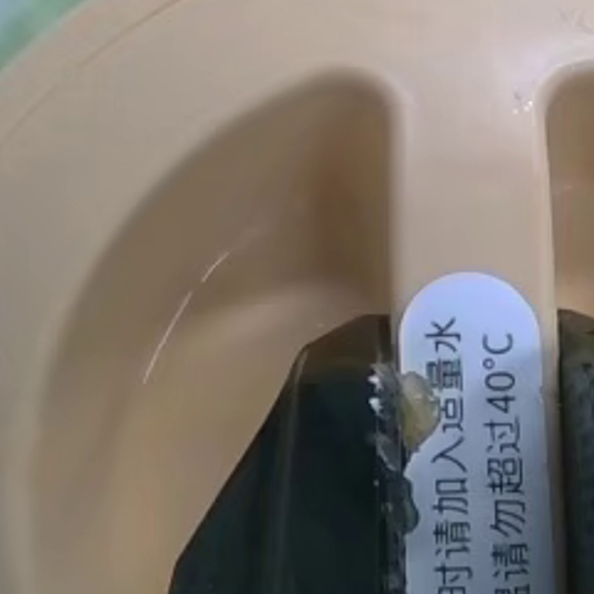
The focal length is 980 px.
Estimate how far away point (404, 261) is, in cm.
9.6
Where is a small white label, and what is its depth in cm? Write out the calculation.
Pixel: (481, 548)
Opposite edges: (420, 513), (551, 510)
Apparent size = √((551 - 420)² + (513 - 510)²) = 131 px
Physical size ≈ 1.1 cm
Depth = focal length · physical size / apparent size = 980 · 1.1 / 131 = 8.2 cm
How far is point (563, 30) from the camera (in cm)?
11.1
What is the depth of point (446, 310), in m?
0.092
